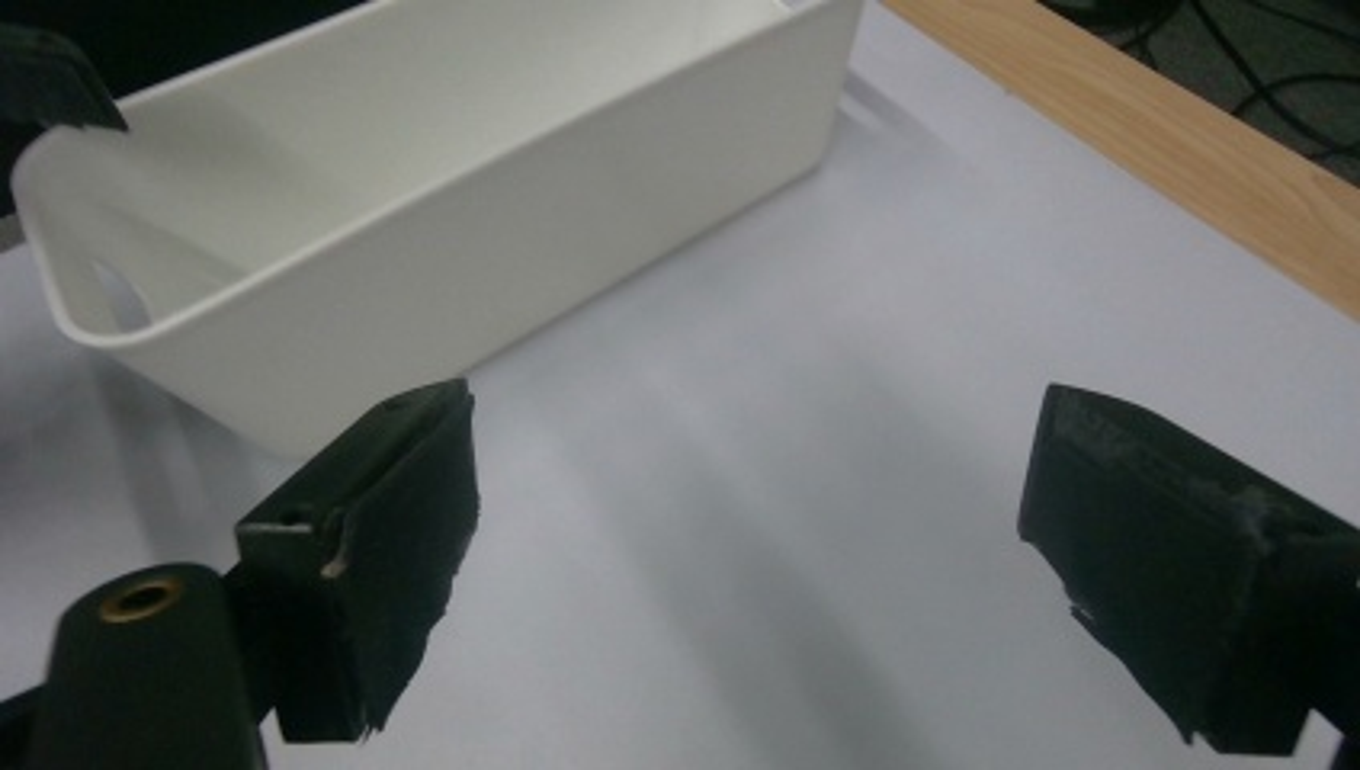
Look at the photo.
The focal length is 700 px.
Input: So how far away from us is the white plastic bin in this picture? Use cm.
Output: 28.1 cm
